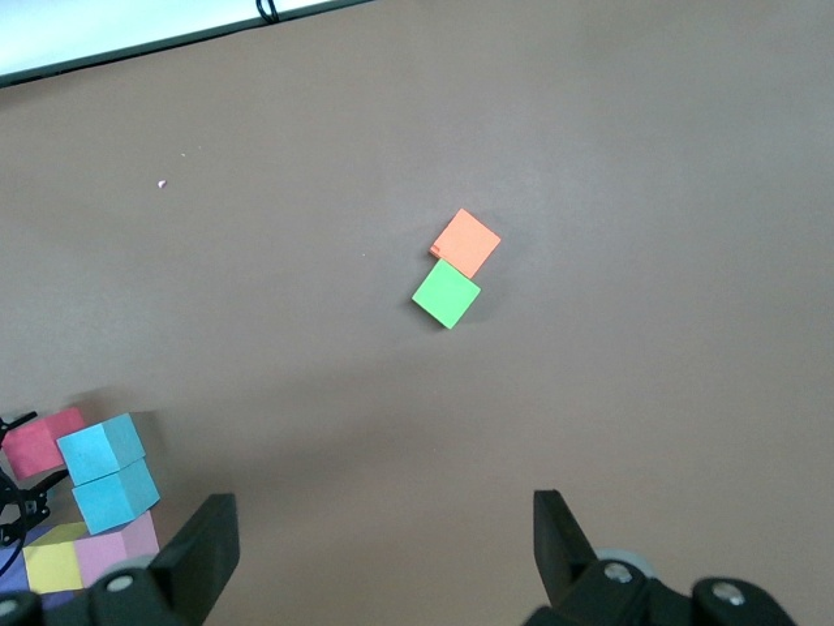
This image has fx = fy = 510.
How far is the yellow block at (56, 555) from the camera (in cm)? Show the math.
Real size: about 7.4 cm
Edge pixels: (53, 529), (60, 590)
Size in pixels = sqrt((60 - 53)^2 + (590 - 529)^2) = 61 px
Distance = focal length * real size / size in pixels = 510 * 7.4 / 61 = 61.9 cm
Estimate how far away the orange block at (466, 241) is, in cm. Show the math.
Real size: about 6.0 cm
Edge pixels: (449, 264), (481, 223)
Size in pixels = sqrt((481 - 449)^2 + (264 - 223)^2) = 52 px
Distance = focal length * real size / size in pixels = 510 * 6.0 / 52 = 58.8 cm
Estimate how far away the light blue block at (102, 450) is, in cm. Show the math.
Real size: about 6.1 cm
Edge pixels: (92, 425), (111, 472)
Size in pixels = sqrt((111 - 92)^2 + (472 - 425)^2) = 51 px
Distance = focal length * real size / size in pixels = 510 * 6.1 / 51 = 61.0 cm
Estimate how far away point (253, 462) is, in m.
0.66
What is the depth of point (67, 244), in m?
0.64
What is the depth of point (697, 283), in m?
0.65
